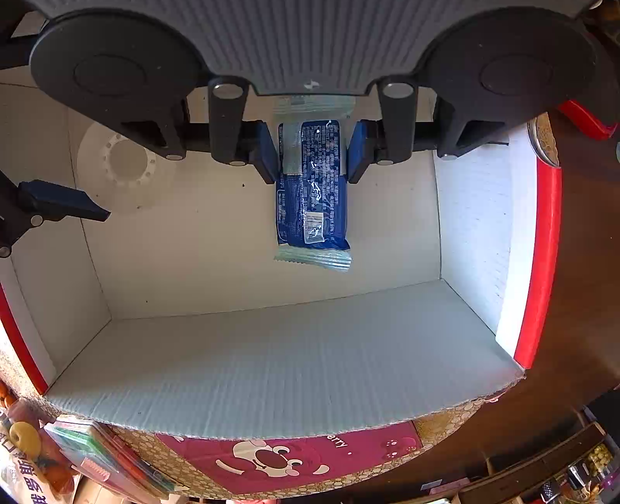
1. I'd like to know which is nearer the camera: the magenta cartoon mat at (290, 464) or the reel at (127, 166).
The reel.
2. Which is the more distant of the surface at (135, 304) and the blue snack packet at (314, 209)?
The surface at (135, 304).
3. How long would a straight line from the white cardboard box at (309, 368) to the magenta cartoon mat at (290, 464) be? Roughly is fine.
8 inches.
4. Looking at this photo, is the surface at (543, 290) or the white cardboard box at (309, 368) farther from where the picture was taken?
The white cardboard box at (309, 368).
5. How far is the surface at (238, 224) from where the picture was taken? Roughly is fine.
7 inches.
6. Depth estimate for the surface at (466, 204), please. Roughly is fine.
6 inches.
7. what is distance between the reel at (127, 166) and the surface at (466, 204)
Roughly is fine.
7 inches.
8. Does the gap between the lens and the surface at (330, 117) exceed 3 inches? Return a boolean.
True
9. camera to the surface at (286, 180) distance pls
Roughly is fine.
6 inches.
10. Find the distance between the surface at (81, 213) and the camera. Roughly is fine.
5 inches.
